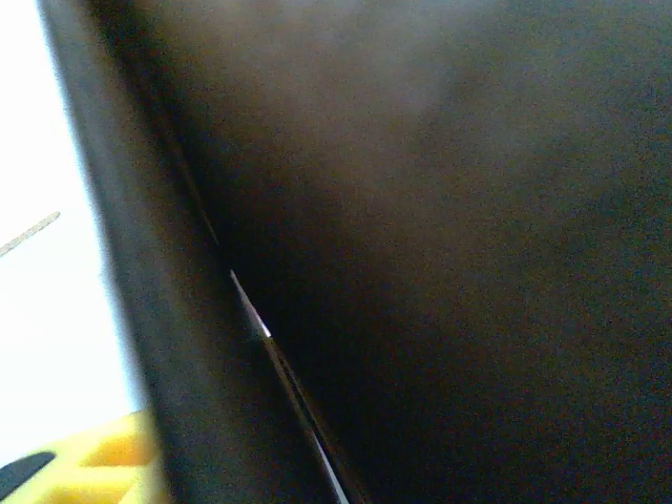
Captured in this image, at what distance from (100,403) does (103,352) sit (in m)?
0.020

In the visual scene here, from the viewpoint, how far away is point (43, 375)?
0.163 metres

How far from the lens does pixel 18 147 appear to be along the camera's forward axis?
214 millimetres

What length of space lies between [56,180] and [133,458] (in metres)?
0.182

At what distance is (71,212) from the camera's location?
0.196 m

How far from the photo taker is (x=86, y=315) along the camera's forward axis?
173 mm

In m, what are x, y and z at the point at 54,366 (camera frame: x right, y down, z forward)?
(-0.111, 0.046, 0.164)

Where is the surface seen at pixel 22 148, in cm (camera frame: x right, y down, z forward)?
(-16.1, -5.5, 21.4)

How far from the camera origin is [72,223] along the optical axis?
0.193 m

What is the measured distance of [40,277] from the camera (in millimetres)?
181

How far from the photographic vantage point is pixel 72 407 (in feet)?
0.515

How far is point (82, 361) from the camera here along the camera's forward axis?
165 mm

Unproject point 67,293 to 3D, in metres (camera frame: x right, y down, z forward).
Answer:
(-0.114, 0.017, 0.178)

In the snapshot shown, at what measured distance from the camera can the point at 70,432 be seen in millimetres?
153
